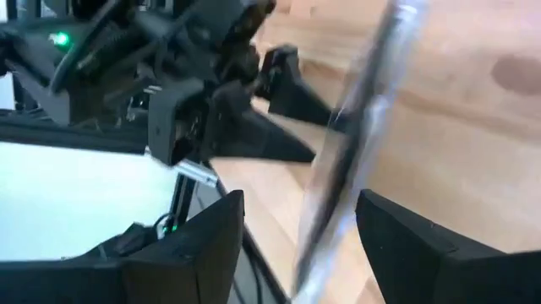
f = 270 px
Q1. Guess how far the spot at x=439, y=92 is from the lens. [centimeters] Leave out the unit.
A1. 17.2

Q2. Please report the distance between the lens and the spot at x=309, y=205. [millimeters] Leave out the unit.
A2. 262

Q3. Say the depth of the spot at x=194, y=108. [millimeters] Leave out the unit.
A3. 168

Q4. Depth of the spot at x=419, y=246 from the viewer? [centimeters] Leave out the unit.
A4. 6.5

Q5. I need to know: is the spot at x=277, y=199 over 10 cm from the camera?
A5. yes

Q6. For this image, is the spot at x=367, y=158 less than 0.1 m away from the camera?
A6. no

